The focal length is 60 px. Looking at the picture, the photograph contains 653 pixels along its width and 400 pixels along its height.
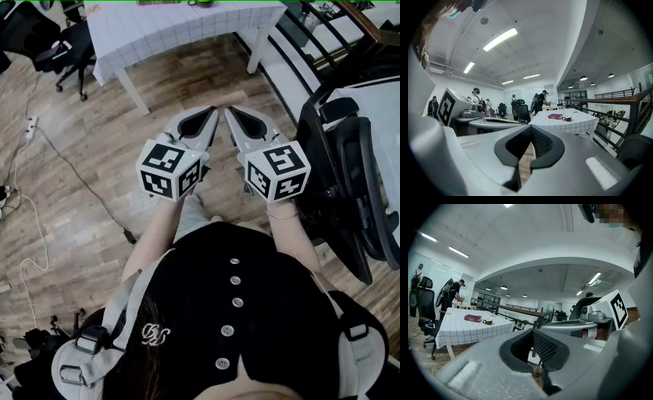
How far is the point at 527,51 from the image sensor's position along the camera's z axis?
106.14 inches

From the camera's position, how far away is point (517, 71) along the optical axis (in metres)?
4.523

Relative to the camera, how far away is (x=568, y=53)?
1284mm

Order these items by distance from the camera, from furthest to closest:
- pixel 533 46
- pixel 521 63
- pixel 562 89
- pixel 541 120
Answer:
pixel 562 89 > pixel 521 63 > pixel 533 46 > pixel 541 120

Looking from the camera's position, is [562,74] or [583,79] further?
[583,79]

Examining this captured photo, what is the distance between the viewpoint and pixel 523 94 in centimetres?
535.7

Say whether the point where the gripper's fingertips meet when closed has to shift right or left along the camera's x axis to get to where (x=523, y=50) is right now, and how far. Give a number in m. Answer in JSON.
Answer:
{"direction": "left", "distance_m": 0.438}

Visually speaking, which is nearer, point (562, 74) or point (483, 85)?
point (562, 74)

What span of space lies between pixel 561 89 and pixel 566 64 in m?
4.657

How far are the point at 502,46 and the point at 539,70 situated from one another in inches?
129.31

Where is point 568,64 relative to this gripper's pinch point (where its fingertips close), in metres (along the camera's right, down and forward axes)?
(1.245, -1.110, 1.482)

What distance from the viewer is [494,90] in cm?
525.2

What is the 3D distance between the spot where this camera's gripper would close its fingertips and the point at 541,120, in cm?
86.1

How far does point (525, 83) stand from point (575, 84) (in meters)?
5.282

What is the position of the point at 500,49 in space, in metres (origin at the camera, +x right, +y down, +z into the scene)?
(-1.593, -2.413, 2.296)

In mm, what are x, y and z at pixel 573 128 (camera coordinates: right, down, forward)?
(525, 408, 586)

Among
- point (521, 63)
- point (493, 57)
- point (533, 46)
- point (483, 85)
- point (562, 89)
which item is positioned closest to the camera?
point (533, 46)

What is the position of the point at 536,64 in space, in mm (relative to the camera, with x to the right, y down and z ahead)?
(325, -2379, 4007)

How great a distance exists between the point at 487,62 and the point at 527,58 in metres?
2.690

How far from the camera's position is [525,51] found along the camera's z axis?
8.898ft

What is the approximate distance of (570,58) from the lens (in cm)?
126.3

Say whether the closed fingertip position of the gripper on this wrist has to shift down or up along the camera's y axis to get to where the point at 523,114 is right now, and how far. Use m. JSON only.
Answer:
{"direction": "down", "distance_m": 0.506}

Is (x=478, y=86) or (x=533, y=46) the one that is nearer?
(x=533, y=46)

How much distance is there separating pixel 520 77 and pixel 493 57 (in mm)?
3122

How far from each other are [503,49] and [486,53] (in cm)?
99.8

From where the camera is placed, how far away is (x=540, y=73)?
4.935 metres

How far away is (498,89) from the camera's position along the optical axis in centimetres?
566.9
